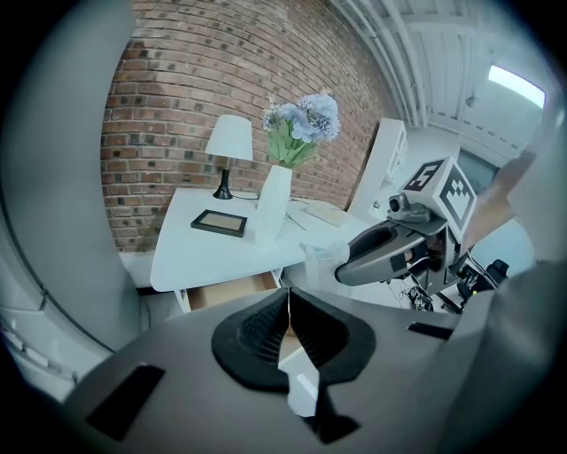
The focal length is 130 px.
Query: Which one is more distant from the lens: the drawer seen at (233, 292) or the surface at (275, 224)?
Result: Probably the drawer seen at (233, 292).
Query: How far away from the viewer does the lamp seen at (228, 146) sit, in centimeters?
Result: It's 44.7 cm away.
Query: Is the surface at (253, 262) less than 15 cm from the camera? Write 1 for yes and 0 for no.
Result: 0
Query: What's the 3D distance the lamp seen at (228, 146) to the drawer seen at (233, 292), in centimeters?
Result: Best guess: 54.7 cm.
